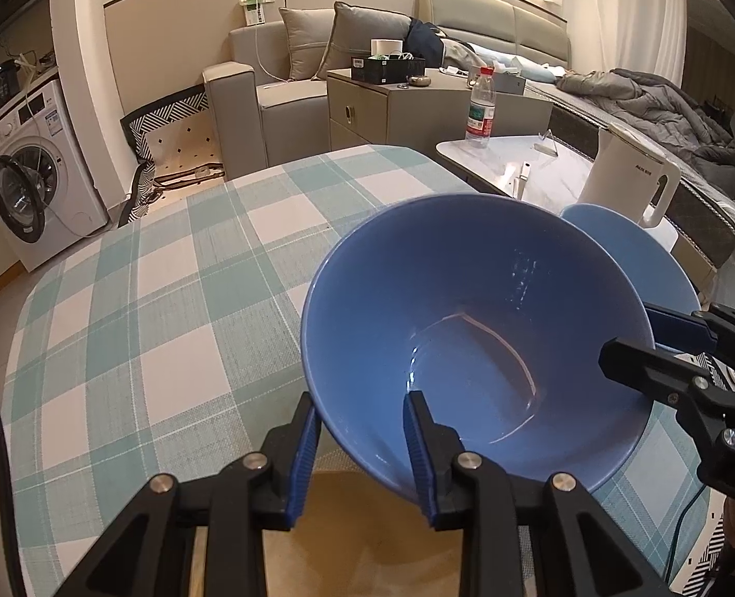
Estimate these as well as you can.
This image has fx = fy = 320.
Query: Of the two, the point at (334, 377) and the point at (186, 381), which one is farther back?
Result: The point at (186, 381)
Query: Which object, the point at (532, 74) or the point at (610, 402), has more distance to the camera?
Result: The point at (532, 74)
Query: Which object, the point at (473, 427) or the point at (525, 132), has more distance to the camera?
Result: The point at (525, 132)
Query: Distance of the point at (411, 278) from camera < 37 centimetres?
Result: Yes
